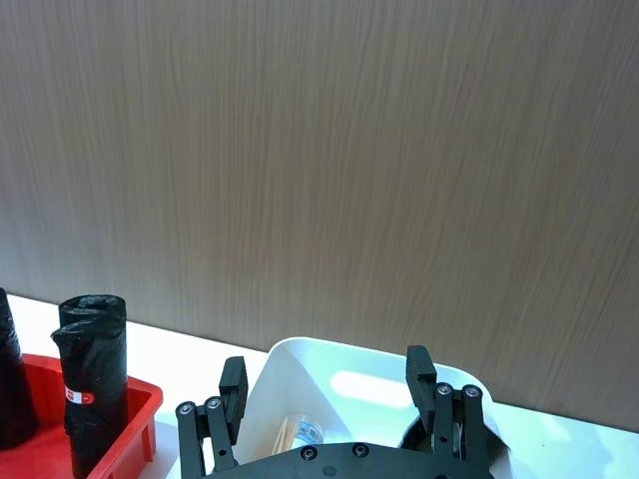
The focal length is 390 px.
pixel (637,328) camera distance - 405 mm.
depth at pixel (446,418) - 125 mm.
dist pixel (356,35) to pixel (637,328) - 410 mm.
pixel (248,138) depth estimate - 415 mm.
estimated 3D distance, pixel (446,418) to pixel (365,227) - 309 mm.
